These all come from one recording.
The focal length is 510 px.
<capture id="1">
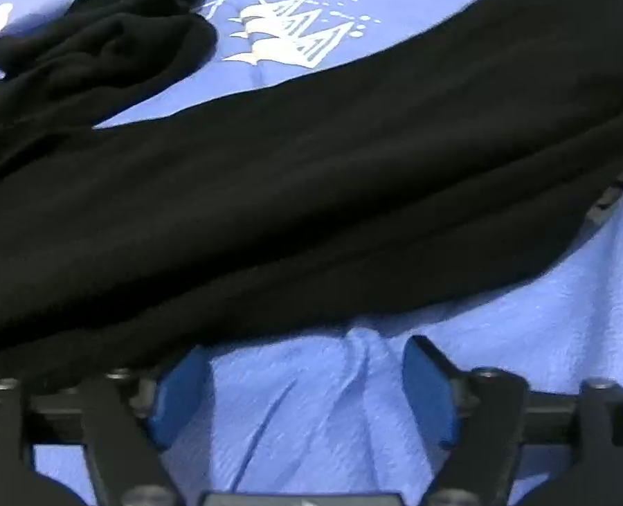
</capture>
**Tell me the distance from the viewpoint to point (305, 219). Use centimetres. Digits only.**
14.8

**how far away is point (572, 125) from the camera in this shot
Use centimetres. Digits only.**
14.6

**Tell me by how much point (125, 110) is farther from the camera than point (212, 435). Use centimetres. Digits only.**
15.7

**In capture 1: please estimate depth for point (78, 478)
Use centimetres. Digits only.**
11.7

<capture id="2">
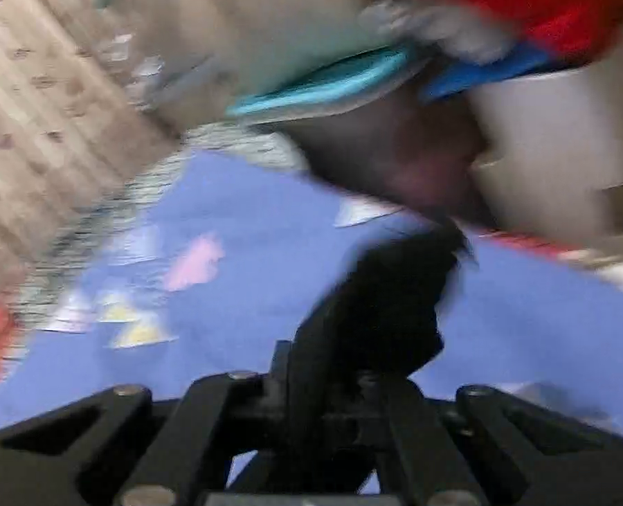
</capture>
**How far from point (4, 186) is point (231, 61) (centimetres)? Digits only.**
86.9

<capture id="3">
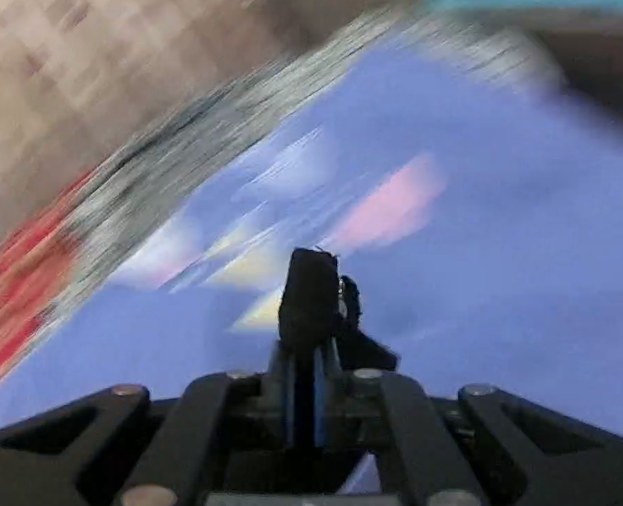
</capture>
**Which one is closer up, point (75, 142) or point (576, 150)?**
point (576, 150)

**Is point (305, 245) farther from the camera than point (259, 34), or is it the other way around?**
point (259, 34)

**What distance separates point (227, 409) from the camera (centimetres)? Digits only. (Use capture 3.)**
8.7

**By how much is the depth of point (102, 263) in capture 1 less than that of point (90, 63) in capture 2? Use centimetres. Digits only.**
107.0

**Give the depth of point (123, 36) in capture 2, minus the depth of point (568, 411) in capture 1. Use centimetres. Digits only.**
112.3

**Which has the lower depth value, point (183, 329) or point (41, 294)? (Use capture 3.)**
point (183, 329)

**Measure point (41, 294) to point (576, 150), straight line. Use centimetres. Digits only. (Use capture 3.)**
61.2

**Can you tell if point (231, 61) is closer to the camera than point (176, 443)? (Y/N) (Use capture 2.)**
N

